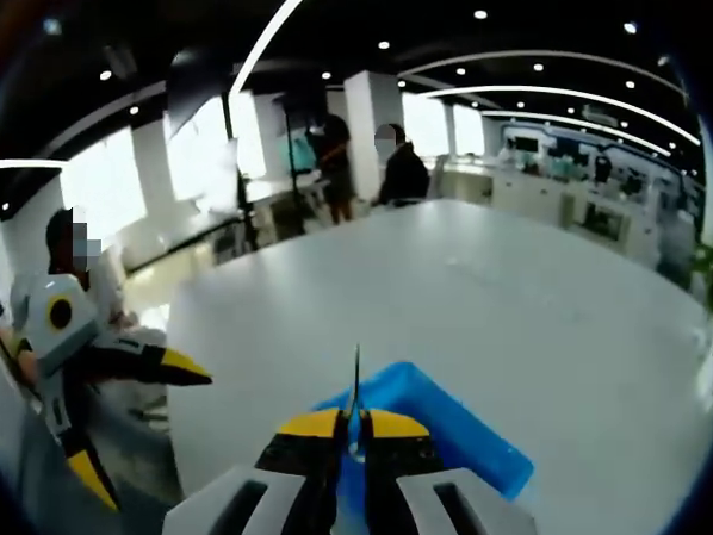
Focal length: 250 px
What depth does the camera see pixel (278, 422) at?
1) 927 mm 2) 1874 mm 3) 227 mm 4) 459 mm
3) 227 mm
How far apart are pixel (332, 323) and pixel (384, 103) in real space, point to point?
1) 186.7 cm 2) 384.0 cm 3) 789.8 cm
2) 384.0 cm
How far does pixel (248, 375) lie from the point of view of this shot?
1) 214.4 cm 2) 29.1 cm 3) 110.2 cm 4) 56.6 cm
2) 29.1 cm
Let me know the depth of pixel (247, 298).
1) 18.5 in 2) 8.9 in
1) 18.5 in
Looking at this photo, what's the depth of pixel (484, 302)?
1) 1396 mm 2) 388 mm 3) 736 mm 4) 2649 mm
2) 388 mm
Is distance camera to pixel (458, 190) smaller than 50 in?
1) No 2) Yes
1) No
